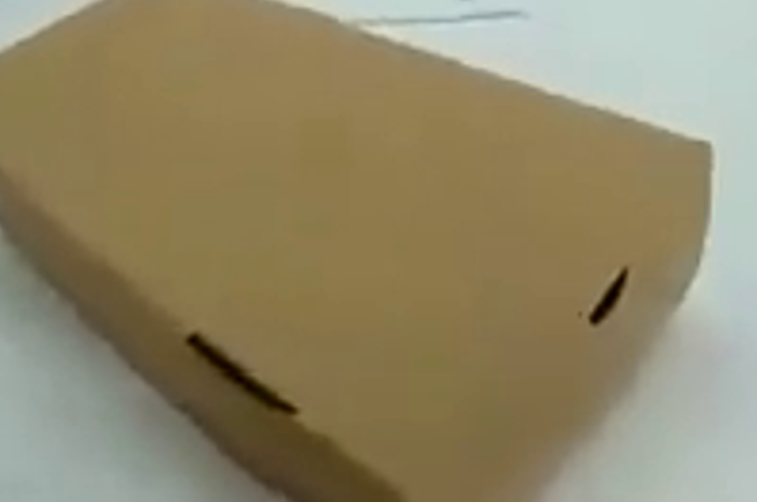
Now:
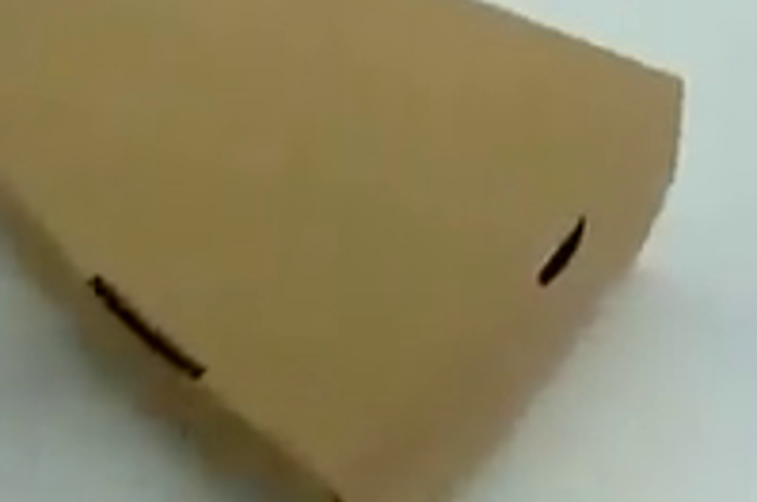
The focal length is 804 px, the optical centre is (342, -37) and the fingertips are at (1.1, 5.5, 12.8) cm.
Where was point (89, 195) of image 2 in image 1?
[185, 266]
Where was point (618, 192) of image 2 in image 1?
[657, 244]
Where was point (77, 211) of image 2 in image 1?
[172, 276]
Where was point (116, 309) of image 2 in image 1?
[212, 360]
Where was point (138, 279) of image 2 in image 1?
[229, 336]
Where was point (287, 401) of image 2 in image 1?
[375, 435]
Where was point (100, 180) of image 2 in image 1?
[194, 252]
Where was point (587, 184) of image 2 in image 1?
[627, 238]
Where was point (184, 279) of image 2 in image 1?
[277, 334]
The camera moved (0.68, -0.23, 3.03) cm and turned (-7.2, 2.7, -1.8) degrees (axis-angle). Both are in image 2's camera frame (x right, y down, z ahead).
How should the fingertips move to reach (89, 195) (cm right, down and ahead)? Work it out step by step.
In image 1: (185, 266)
Lens distortion: too large to triangulate
Depth by eye ~ 20.0 cm
Right of the camera ~ -6.8 cm
Down from the camera ~ 6.2 cm
Offset = (right, down, depth) - fingertips = (-6.8, 6.2, 20.0) - (1.1, 5.5, 12.8) = (-7.9, 0.7, 7.2) cm
If I closed now, would that point be between the fingertips? no
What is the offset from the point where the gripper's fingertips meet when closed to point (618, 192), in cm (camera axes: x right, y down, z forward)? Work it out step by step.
In image 1: (657, 244)
Lens distortion: too large to triangulate
Depth by eye ~ 19.6 cm
Right of the camera ~ 7.2 cm
Down from the camera ~ 6.0 cm
Offset = (right, down, depth) - fingertips = (7.2, 6.0, 19.6) - (1.1, 5.5, 12.8) = (6.1, 0.5, 6.8) cm
If I closed now, would that point be between the fingertips? no
